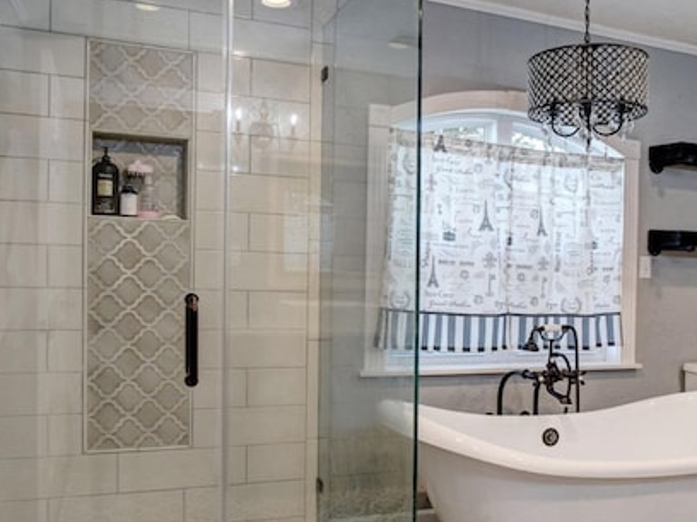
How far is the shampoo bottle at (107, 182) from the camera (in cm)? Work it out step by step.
Endpoints: (106, 148), (105, 215)
True size ≈ 25.4 cm
Size in the image = sqrt((106 - 105)^2 + (215 - 148)^2) = 67 px
Focal length ≈ 730 px
Distance from the camera = focal length * true size / size in the image = 730 * 25.4 / 67 = 276.7 cm
